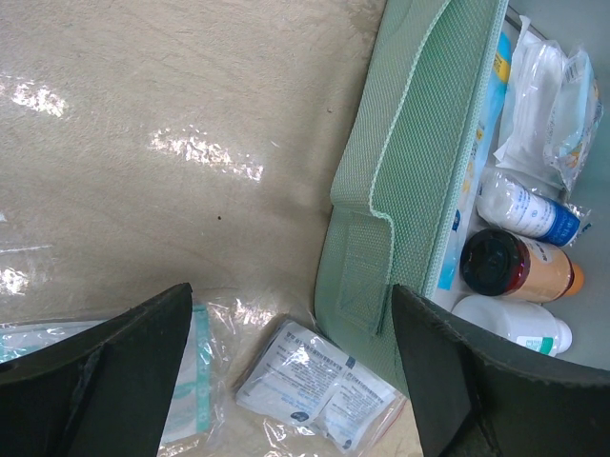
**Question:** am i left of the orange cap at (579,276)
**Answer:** yes

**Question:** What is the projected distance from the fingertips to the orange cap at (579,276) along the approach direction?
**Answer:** 8cm

